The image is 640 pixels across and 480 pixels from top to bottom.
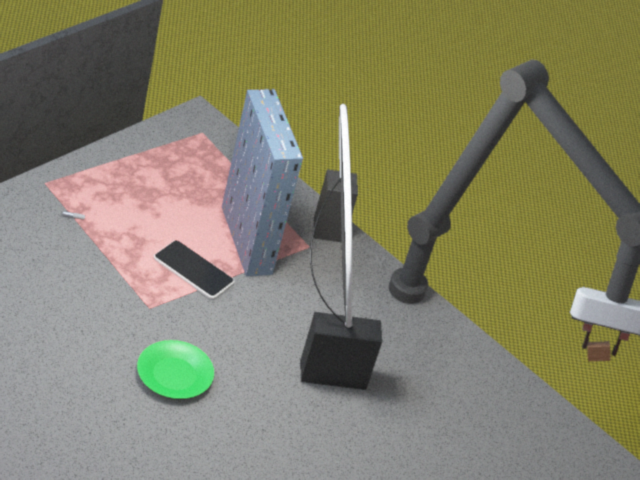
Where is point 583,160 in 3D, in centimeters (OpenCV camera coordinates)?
(46.2, -13.9, 292.1)

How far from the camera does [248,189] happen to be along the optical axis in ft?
10.75

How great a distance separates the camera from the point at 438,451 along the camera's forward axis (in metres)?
3.09

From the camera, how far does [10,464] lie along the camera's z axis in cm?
287.1

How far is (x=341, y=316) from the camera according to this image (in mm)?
3100

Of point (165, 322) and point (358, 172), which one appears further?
point (358, 172)

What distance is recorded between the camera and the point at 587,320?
3004 millimetres

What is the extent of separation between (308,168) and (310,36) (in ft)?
2.15

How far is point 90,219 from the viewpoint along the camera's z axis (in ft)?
10.99

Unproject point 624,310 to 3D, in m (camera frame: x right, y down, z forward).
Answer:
(0.546, 0.126, 2.988)

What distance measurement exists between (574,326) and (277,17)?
4.909ft

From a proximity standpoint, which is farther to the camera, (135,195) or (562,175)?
(562,175)

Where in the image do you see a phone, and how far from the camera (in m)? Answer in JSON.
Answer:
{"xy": [194, 269], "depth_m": 3.296}

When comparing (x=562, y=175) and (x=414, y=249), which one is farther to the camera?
(x=562, y=175)

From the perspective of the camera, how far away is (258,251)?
3281 mm

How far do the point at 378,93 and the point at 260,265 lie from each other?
199.2cm

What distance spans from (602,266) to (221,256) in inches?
70.75

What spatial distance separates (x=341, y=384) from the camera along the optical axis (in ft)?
10.35

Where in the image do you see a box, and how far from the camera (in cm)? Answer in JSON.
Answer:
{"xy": [261, 182], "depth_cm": 319.6}
